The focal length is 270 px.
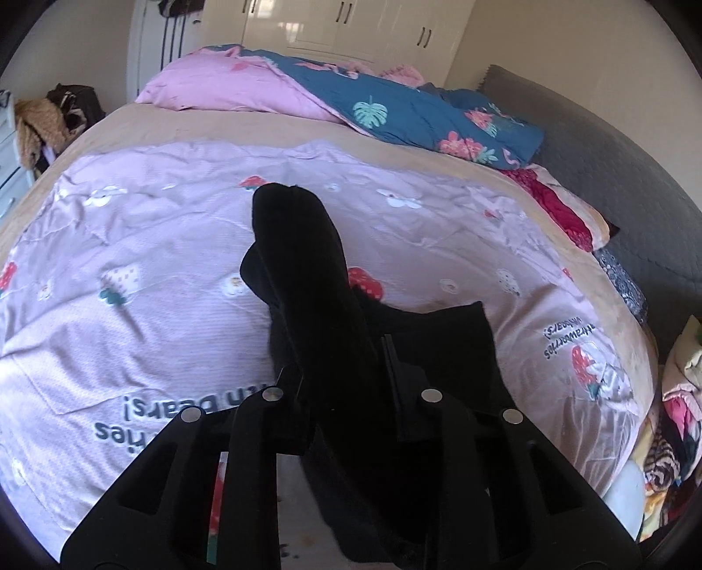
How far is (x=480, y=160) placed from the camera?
946 millimetres

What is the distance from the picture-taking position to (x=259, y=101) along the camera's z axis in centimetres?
76.4

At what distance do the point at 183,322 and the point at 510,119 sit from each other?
1.631m

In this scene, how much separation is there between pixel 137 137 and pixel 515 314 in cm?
100.3

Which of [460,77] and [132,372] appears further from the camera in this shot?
[460,77]

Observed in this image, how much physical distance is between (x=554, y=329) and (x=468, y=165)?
771 mm

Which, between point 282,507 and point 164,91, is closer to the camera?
point 282,507

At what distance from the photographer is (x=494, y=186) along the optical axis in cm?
83.5

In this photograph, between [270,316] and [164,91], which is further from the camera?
[164,91]

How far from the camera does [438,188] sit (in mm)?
597

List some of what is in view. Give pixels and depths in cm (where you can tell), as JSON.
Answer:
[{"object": "bed", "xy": [145, 211], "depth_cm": 31.6}, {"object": "piled bedding", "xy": [395, 105], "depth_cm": 76.5}, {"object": "black garment", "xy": [307, 281]}]

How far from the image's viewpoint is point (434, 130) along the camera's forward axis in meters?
0.816

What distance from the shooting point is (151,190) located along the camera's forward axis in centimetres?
34.3

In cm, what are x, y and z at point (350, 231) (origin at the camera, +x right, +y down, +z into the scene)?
(0.0, -7.3, 41.1)

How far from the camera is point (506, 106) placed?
4.275ft

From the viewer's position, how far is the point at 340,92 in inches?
29.95

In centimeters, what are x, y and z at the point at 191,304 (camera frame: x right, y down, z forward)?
(-17.4, 2.7, 25.9)

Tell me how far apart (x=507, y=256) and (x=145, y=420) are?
0.638m
